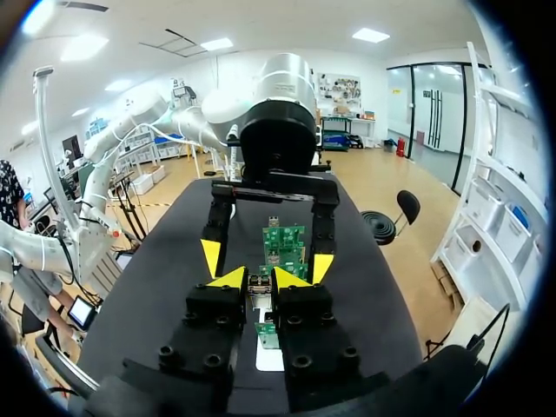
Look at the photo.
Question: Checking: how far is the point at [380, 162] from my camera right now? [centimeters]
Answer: Approx. 301.0 cm

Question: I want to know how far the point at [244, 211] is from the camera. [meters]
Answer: Approx. 0.591 m

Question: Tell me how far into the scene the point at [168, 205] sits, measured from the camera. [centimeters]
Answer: Approx. 226.6 cm

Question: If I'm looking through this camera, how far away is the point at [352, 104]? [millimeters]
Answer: Approx. 3621 mm

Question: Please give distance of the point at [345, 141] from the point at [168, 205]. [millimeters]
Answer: Approx. 3657 mm

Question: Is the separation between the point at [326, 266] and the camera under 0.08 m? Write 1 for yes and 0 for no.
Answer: 0

